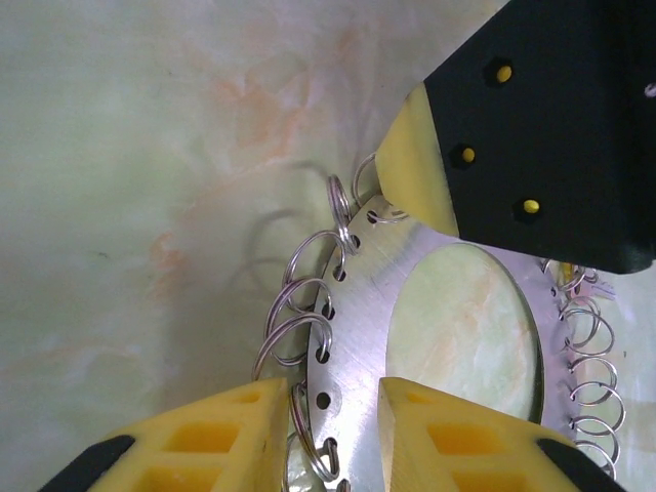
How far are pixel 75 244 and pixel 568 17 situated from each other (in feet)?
0.33

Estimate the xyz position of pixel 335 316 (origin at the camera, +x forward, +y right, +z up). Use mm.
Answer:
(115, 2, -20)

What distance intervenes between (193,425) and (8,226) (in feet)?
0.17

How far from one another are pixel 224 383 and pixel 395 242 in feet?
0.23

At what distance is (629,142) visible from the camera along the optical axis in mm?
66

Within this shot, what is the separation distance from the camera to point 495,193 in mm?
82

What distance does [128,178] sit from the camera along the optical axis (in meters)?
0.09

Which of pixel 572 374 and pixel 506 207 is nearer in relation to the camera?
pixel 506 207

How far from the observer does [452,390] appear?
5.40 inches

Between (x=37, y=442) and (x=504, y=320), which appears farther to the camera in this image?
(x=504, y=320)

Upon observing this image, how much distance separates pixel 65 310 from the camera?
0.08m

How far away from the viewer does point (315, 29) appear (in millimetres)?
130

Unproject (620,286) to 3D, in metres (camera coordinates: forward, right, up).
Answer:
(0.230, 0.169, -0.024)

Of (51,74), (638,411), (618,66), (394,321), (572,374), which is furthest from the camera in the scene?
(638,411)

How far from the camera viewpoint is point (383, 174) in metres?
0.12

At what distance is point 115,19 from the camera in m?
0.09

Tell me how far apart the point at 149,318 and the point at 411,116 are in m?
0.07
